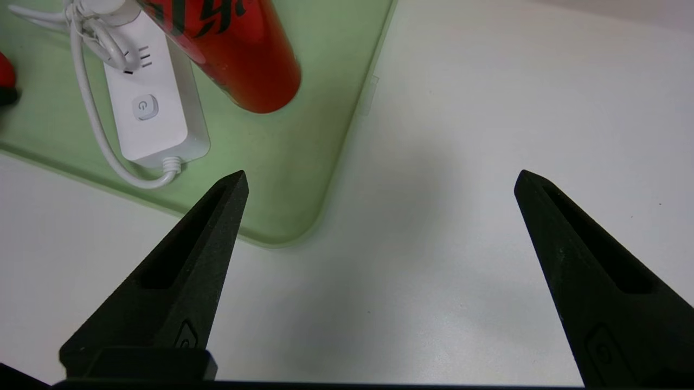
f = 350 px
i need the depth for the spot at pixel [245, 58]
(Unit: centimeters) 18.8
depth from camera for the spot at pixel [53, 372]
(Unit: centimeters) 24.6
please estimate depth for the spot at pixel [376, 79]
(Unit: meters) 0.253
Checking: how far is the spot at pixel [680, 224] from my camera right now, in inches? 8.6
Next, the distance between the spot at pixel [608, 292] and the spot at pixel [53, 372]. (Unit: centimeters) 33.2
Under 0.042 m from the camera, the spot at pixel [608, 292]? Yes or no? no
